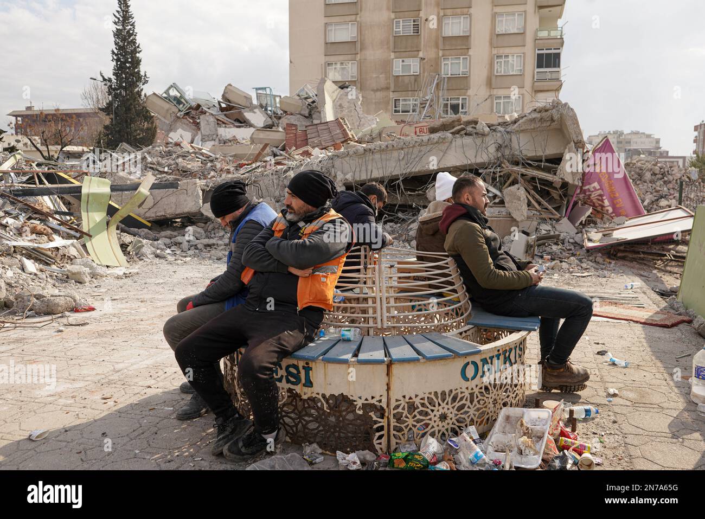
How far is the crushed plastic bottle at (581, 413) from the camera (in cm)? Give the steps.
Edges: (568, 412), (598, 412)
Actual span ≈ 20.0 cm
Span in the image = 598 - 568 = 30 px
Focal length ≈ 510 px
Depth = focal length * actual span / span in the image = 510 * 20.0 / 30 = 340.0 cm
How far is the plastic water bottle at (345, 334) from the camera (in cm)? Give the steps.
Edges: (325, 334), (361, 334)
Actual span ≈ 23.3 cm
Span in the image = 361 - 325 = 36 px
Depth = focal length * actual span / span in the image = 510 * 23.3 / 36 = 330.1 cm
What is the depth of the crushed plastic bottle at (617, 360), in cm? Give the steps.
Edges: (606, 355), (628, 366)
Actual span ≈ 21.5 cm
Span in the image = sqrt((628 - 606)^2 + (366 - 355)^2) = 25 px
Depth = focal length * actual span / span in the image = 510 * 21.5 / 25 = 438.6 cm
